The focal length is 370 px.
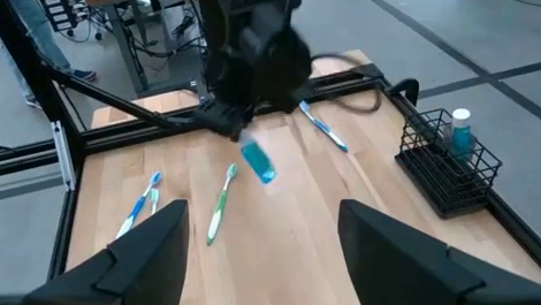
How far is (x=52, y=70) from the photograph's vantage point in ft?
2.263

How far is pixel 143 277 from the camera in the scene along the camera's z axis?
0.063 meters

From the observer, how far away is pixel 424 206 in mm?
658

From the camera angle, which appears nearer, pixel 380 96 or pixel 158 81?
pixel 380 96

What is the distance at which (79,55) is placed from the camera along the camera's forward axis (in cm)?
303.5

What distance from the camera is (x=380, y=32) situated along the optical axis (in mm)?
2947

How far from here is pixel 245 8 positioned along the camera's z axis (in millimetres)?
376

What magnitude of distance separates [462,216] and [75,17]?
2.015 m

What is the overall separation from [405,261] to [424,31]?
3.166 metres

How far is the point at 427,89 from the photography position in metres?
2.358

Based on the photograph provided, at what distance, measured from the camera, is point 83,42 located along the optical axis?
10.672 ft

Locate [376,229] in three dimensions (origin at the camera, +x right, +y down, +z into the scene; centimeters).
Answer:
(2.4, 1.7, 8.7)

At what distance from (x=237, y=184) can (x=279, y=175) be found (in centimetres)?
8.3

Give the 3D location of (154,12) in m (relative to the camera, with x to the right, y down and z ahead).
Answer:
(-0.999, -1.211, 3.120)

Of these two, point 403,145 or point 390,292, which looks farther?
point 403,145

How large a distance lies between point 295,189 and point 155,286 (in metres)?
0.641

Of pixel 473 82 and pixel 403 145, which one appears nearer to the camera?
pixel 403 145
